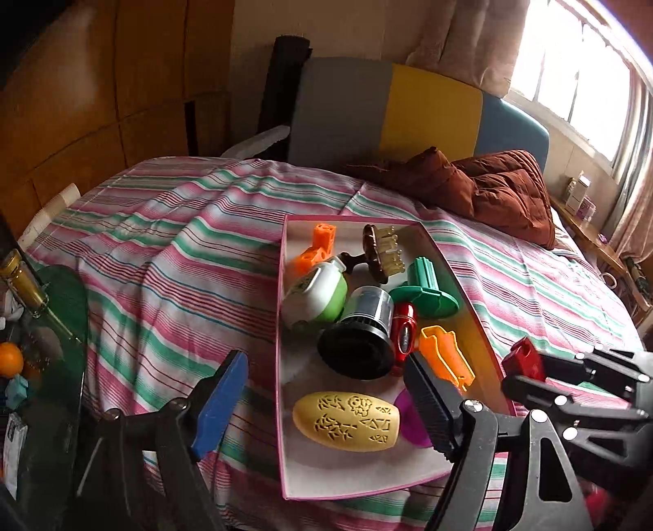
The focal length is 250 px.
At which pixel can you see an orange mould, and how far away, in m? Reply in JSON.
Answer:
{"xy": [447, 353], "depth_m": 0.187}

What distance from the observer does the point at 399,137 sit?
822 millimetres

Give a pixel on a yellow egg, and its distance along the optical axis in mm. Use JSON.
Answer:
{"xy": [347, 421], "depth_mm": 146}

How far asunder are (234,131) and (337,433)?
1.531 metres

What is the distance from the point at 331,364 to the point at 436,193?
15.21 inches

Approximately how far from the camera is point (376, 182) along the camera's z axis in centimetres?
47.0

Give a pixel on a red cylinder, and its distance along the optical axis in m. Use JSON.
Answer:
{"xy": [403, 333], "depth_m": 0.205}

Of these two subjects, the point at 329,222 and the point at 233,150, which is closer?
the point at 329,222

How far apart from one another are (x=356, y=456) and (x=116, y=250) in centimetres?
40.2

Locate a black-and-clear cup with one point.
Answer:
(359, 331)

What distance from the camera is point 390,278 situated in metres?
0.286

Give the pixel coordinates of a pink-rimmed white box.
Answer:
(282,327)

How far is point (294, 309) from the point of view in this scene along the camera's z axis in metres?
0.196

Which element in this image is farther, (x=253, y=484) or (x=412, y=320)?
(x=412, y=320)

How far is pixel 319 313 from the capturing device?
18.8 centimetres

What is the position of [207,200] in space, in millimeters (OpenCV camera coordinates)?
(-204, -148, 386)

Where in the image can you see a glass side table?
(45, 327)

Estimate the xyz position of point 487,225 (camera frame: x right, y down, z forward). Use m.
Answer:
(0.342, -0.128, 0.437)

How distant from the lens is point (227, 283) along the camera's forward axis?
265 mm

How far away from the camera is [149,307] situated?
0.707ft

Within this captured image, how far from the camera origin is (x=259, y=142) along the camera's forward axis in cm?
73.4

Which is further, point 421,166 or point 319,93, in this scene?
point 319,93

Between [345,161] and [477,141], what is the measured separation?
0.557m
